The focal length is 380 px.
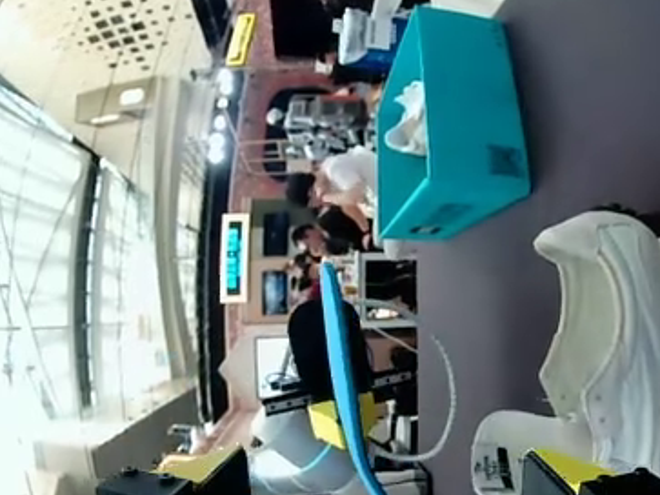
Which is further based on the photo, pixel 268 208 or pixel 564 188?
pixel 268 208

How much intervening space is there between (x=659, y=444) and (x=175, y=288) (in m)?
7.632

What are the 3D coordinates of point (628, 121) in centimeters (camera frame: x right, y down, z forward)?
(26.0, -13.1, 25.8)

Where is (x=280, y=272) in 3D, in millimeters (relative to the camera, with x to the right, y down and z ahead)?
(-975, 469, 7561)

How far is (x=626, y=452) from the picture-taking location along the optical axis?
0.159 metres

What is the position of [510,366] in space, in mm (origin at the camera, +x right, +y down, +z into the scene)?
(254, 164, 480)

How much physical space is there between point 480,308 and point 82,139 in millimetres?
7578

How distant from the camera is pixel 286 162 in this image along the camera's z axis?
743.2cm

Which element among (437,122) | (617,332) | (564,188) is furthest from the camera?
(437,122)

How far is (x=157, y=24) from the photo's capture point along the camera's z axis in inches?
212.41

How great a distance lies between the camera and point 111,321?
5982mm

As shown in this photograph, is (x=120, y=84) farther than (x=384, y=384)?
Yes

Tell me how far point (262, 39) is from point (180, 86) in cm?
172.1

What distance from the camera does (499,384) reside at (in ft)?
1.665

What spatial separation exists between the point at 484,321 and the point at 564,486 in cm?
54.6

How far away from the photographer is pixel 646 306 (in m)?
0.179

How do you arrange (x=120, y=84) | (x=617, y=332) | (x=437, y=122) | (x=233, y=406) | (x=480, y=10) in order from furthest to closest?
1. (x=233, y=406)
2. (x=120, y=84)
3. (x=480, y=10)
4. (x=437, y=122)
5. (x=617, y=332)

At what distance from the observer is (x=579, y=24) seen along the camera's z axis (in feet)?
1.010

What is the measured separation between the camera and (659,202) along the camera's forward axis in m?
0.226

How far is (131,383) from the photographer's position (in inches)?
241.00

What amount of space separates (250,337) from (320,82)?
16.370 feet

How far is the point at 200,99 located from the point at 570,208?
7562mm

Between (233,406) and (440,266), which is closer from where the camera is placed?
(440,266)
